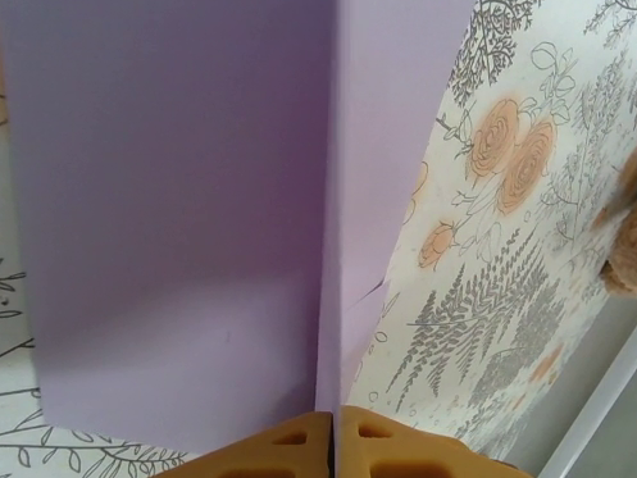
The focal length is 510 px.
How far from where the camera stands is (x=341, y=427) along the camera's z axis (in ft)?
0.26

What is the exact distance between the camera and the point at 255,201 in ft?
0.32

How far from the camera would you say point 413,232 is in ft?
0.52

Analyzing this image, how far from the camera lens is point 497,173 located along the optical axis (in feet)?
0.60

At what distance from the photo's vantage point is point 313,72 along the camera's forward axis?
3.72 inches

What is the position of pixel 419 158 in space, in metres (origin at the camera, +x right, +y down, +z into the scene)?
(0.028, -0.022, 0.139)

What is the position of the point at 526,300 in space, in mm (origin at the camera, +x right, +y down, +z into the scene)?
(126, 37, 304)

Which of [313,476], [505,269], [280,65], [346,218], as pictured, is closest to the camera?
[313,476]

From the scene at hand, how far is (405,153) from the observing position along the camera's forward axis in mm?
133

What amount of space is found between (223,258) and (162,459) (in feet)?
0.19

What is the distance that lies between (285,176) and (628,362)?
690mm

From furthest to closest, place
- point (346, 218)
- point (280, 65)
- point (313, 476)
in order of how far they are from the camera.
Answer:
1. point (346, 218)
2. point (280, 65)
3. point (313, 476)

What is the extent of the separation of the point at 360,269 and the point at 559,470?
674mm

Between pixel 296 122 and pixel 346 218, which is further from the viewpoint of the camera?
pixel 346 218

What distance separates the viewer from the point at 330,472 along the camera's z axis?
0.07 meters

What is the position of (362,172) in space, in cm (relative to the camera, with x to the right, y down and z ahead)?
(1.1, -1.6, 12.3)

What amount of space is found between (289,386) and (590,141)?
7.61 inches

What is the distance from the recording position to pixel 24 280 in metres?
0.08

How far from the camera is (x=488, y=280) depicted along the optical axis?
23.4 centimetres

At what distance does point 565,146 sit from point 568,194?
4.4 centimetres

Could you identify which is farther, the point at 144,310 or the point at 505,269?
the point at 505,269

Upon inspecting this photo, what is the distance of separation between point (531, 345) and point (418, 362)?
0.20 metres

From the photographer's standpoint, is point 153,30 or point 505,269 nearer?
point 153,30
